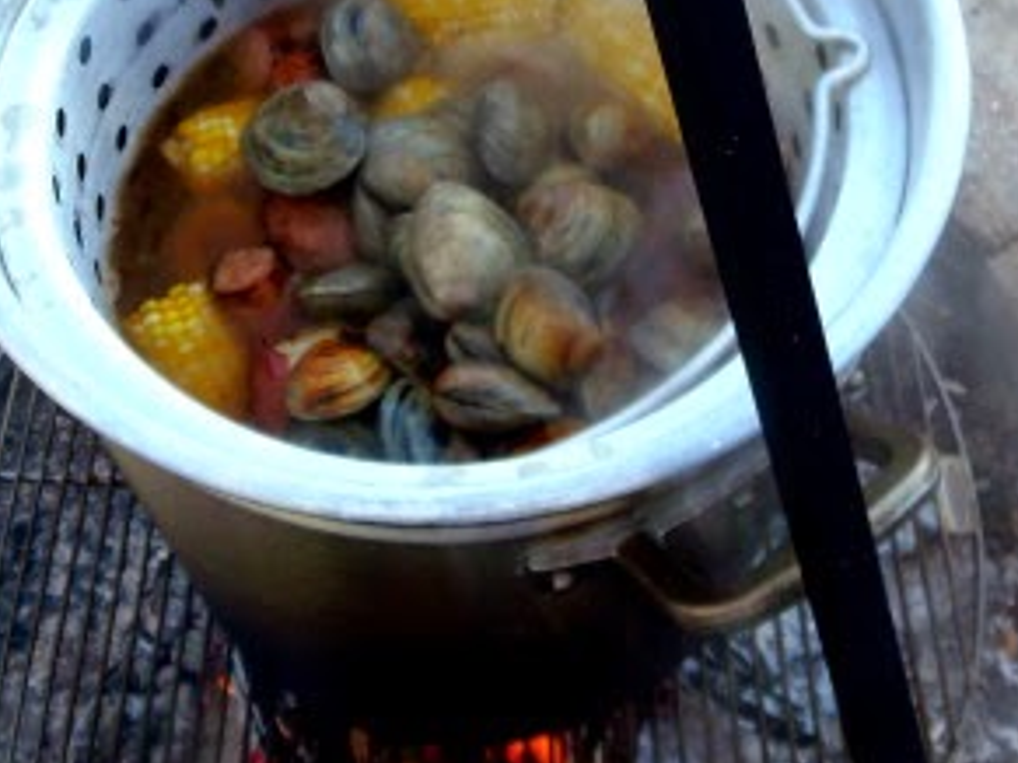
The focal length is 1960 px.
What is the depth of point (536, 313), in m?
0.694
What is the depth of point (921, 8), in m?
0.644
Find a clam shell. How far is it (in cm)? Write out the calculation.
Location: (460, 250)
Opposite edges: (460, 183), (463, 316)
Size in pixels = sqrt((463 - 460)^2 + (316 - 183)^2) = 133 px
Physical size ≈ 4.8 cm
Depth = focal length * physical size / size in pixels = 1960 * 4.8 / 133 = 70.7 cm
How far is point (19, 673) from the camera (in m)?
0.903
